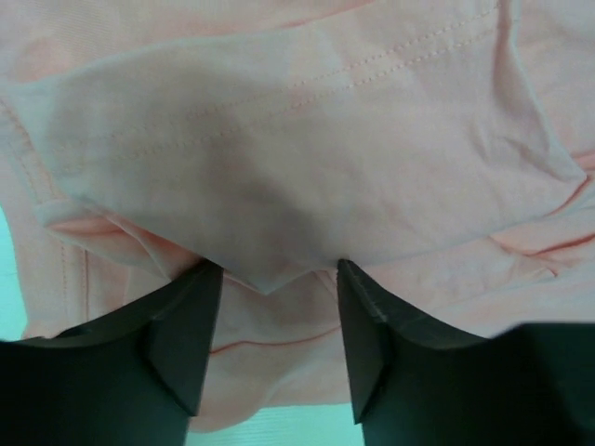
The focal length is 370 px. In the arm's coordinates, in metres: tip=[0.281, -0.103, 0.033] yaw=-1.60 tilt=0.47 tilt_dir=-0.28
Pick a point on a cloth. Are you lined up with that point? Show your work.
Cloth: pixel (273, 139)
Going straight down, the gripper lands at: (277, 267)
Offset right in the picture ≈ -0.002 m
Offset up in the picture ≈ 0.053 m
Picture right, in the arm's axes = (cos(yaw), sin(yaw)) = (cos(-1.60), sin(-1.60)) = (-0.029, -1.000)
Picture up, in the arm's axes = (-sin(yaw), cos(yaw)) = (1.000, -0.029)
Move = offset right * picture right + offset up * picture up = -0.002 * (-0.029, -1.000) + 0.053 * (1.000, -0.029) = (0.053, 0.000) m
Target = tip + move = (0.281, -0.103) + (0.053, 0.000) = (0.334, -0.103) m
Length of the move = sqrt(0.053^2 + 0.000^2) = 0.053 m
Lined up (within 0.02 m)? 0.053 >= 0.02, so no
